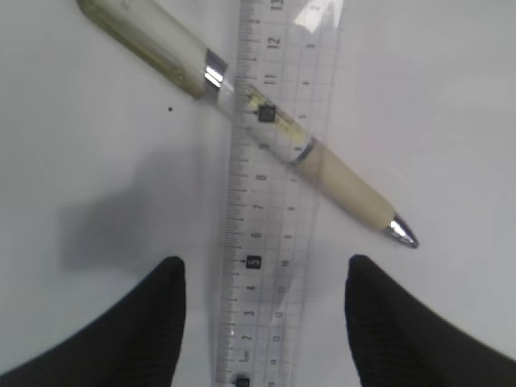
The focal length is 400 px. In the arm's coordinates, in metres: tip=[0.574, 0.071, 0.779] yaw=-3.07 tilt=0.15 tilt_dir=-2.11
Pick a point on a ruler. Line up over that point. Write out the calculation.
Ruler: pixel (287, 36)
Where the gripper would land: (260, 258)
Error right in the image: about 0.008 m
Error up in the image: about 0.074 m
Image right, in the arm's axes = (cos(yaw), sin(yaw)) = (cos(-3.07), sin(-3.07)) = (-0.997, -0.072)
Image up, in the arm's axes = (-sin(yaw), cos(yaw)) = (0.072, -0.997)
Move = error right * image right + error up * image up = 0.008 * (-0.997, -0.072) + 0.074 * (0.072, -0.997) = (-0.003, -0.074) m
Goal = tip + move = (0.574, 0.071) + (-0.003, -0.074) = (0.571, -0.003) m
Distance to move = sqrt((-0.003)^2 + (-0.074)^2) = 0.074 m
Already lined up (within 0.02 m)? 0.074 >= 0.02, so no
